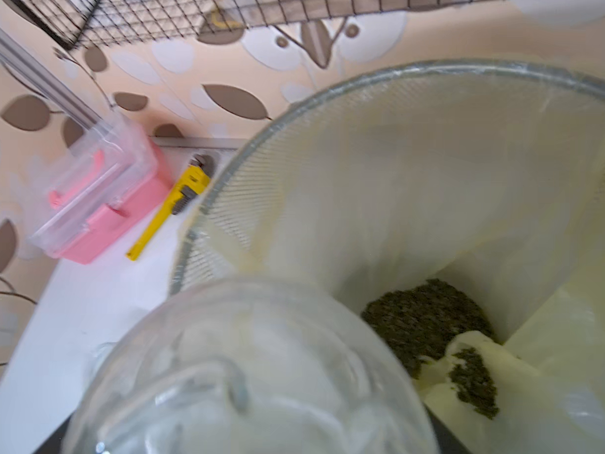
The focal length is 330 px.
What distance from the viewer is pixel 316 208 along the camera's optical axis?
290mm

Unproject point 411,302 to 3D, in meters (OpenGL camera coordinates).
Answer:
(0.122, -0.082, -0.415)

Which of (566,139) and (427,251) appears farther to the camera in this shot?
(427,251)

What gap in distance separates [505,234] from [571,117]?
0.106 meters

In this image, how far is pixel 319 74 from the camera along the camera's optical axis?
0.458 m

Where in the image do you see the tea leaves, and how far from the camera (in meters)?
(426, 314), 0.406 meters

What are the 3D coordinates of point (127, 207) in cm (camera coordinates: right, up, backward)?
(-32.9, 3.6, -57.6)

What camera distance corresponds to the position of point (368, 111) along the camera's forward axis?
9.34 inches

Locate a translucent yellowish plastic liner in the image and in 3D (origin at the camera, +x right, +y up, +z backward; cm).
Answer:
[431,165], at (9.1, 4.2, -26.1)

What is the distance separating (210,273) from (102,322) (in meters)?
0.476

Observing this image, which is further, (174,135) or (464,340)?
(174,135)

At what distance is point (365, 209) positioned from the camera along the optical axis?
1.025 feet

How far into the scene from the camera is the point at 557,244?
0.228 metres

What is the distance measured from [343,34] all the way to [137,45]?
0.326m

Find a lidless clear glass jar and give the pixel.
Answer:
(252, 397)

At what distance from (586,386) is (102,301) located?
647 millimetres

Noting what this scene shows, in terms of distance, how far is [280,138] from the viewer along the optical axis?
23.5cm

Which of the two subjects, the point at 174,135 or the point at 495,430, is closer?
the point at 495,430

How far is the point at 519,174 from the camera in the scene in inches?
9.19

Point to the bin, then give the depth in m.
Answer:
(236,180), 0.228 m

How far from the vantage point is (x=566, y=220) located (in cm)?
21.6
